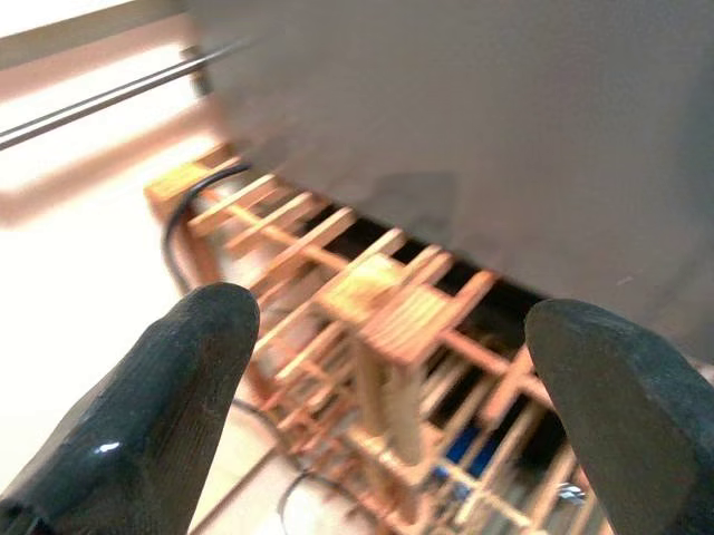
Report the depth value at pixel (228,328).
[1] 8.3 cm [2] 37.5 cm [3] 13.7 cm [4] 22.7 cm

1

So how far away from us is pixel (114,224) in this picture?
[1] 38.7 cm [2] 21.8 cm

1

Straight-line distance, pixel (228,328) to pixel (402,388)?
[1] 31.7 cm [2] 22.1 cm

2

